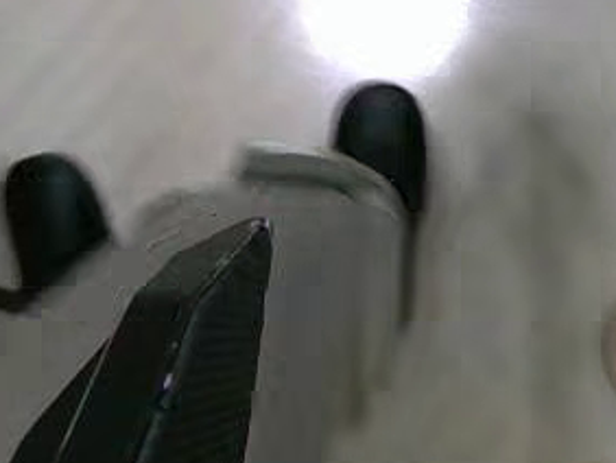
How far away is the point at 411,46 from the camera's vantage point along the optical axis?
1.987ft

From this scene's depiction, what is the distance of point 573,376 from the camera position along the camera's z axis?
618mm

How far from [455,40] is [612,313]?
0.222 m

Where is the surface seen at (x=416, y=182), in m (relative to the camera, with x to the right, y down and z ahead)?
(0.075, -0.034, 0.610)

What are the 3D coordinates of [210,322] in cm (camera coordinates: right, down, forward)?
(-1.0, 0.9, 9.5)

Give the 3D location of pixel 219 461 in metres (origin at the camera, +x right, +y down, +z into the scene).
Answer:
(-0.009, 0.023, 0.096)

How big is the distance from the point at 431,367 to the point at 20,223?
301 mm

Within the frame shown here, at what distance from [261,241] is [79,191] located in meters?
0.552

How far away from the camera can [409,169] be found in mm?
605

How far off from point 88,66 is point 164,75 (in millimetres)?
54

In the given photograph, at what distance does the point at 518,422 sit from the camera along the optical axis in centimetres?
62.8

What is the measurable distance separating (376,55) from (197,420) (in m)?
0.542

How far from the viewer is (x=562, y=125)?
596mm

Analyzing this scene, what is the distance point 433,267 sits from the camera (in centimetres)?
62.7

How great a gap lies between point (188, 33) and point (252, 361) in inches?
21.40

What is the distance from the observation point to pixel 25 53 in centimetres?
64.9

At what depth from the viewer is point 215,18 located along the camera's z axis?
62.4 cm

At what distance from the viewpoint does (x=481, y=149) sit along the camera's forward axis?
1.995 ft
